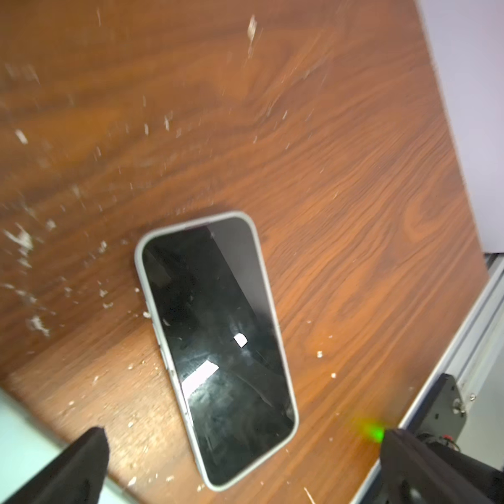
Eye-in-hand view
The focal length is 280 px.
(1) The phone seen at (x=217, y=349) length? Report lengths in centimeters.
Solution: 16.1 cm
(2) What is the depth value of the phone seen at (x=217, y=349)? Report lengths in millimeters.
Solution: 178 mm
